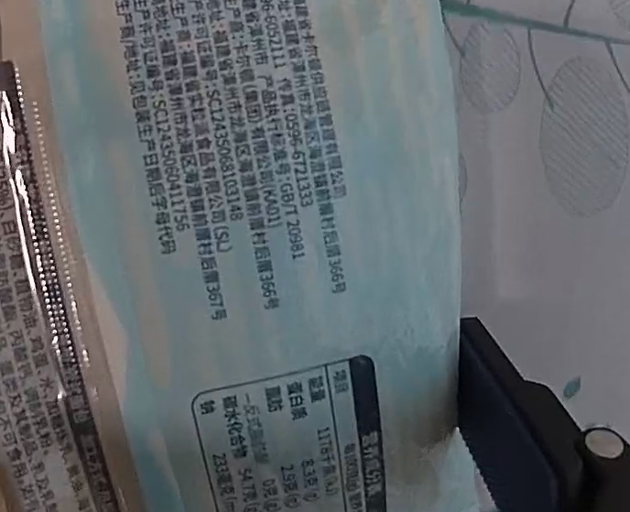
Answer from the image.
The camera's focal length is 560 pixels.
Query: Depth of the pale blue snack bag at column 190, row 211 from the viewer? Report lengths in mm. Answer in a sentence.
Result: The estimated depth of the pale blue snack bag at column 190, row 211 from the camera is 80 millimetres.
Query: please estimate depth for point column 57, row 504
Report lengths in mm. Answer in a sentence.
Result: The camera depth at point column 57, row 504 is 82 millimetres.
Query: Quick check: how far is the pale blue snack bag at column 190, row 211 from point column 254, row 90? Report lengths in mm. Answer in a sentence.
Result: A straight line from the pale blue snack bag at column 190, row 211 to point column 254, row 90 would be 20 millimetres long.
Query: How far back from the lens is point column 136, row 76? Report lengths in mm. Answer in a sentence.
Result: The distance between the camera and point column 136, row 76 comes out to 75 millimetres.
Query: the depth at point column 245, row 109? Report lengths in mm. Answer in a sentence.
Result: Point column 245, row 109 has a depth from the camera of 81 millimetres.
